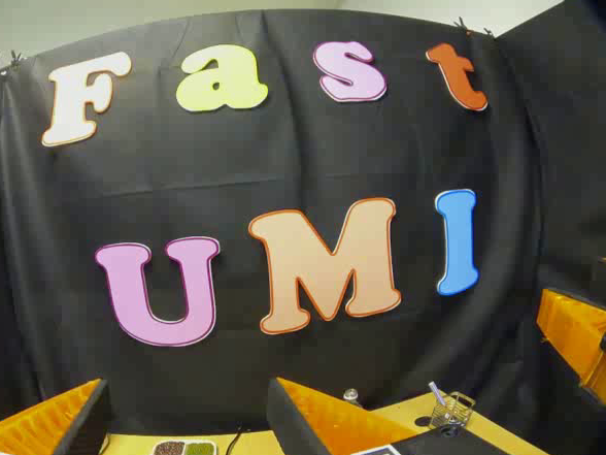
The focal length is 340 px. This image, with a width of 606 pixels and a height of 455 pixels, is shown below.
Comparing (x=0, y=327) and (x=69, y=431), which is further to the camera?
(x=0, y=327)

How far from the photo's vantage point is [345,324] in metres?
0.743

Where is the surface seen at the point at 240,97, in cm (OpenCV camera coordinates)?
(-13.3, -36.7, 75.5)

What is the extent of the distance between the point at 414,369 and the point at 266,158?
0.712 m

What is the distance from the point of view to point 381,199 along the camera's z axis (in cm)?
77.7

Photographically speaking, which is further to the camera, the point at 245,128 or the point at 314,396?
the point at 245,128

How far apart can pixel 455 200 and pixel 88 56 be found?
1120mm

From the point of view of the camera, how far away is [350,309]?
737mm

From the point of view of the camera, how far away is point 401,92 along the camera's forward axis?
0.847 metres

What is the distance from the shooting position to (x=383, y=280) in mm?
761

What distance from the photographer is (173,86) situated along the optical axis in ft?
2.387

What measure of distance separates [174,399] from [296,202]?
1.971 feet

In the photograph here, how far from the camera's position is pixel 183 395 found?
25.62 inches

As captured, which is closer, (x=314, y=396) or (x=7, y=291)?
(x=314, y=396)

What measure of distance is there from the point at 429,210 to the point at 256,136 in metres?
0.477

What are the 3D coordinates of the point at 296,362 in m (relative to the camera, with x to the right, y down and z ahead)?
(0.004, 0.352, 0.715)

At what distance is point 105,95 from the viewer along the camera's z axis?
69.5cm
